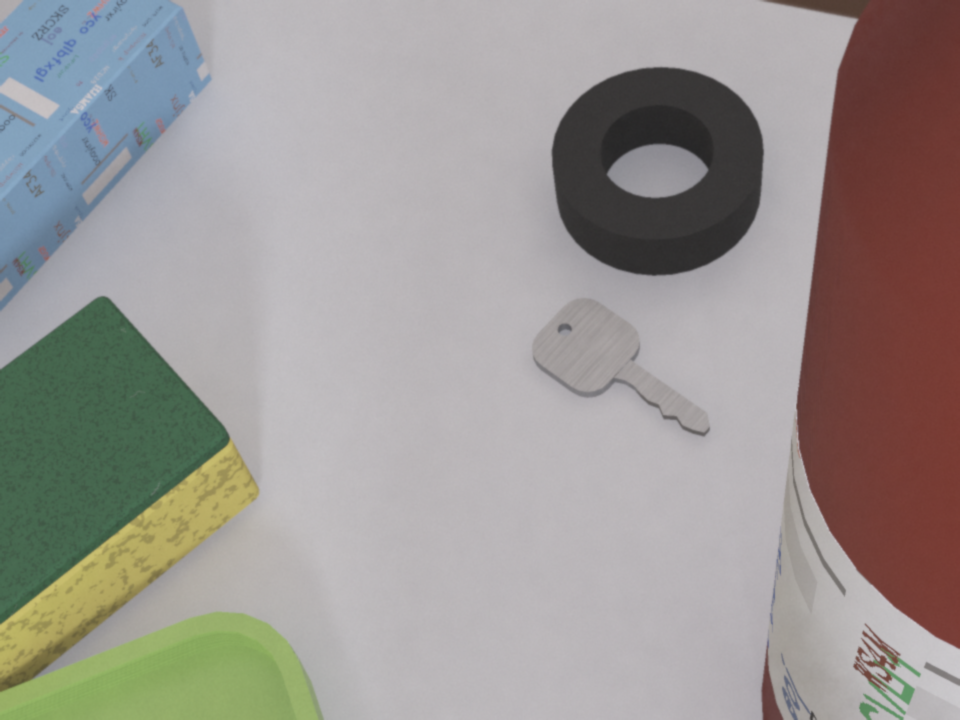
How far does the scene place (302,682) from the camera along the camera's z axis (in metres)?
0.404

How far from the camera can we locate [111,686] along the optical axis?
420 mm

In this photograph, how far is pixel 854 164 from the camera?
0.195 metres

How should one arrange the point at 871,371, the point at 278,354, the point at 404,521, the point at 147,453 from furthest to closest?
the point at 278,354
the point at 404,521
the point at 147,453
the point at 871,371

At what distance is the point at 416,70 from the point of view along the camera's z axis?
511 mm

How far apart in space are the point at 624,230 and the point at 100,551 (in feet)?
0.538

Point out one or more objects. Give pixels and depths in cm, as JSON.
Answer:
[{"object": "key", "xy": [606, 361], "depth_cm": 44.9}]

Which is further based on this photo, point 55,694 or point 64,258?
point 64,258

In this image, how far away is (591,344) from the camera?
0.452m

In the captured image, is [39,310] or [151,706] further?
[39,310]

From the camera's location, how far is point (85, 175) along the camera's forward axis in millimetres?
487

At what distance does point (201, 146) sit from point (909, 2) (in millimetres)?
343

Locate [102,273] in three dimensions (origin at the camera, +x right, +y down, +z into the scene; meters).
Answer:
(-0.112, -0.026, 0.487)

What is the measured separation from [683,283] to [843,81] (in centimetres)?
26.1

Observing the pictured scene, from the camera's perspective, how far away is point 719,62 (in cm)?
49.9

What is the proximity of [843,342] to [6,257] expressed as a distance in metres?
0.320

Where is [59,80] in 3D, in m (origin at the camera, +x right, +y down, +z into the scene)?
(-0.123, -0.082, 0.478)

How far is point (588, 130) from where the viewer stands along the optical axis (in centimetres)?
46.9
